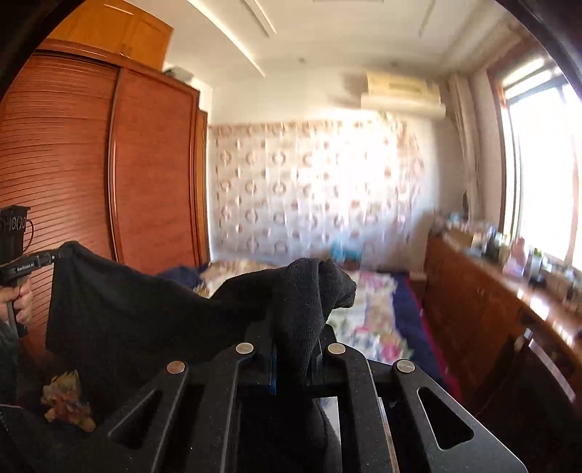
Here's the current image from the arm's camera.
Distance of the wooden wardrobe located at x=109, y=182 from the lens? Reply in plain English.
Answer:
The camera is 0.79 meters from the wooden wardrobe located at x=109, y=182.
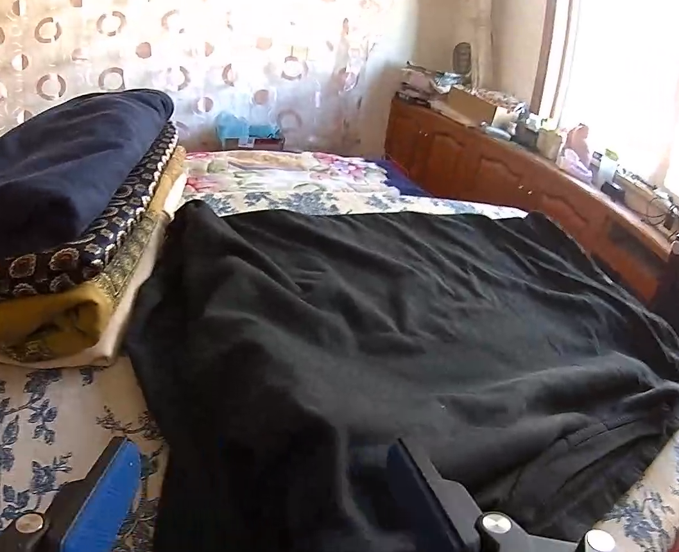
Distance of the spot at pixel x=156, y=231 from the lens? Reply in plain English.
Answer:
The camera is 0.26 meters from the spot at pixel x=156, y=231.
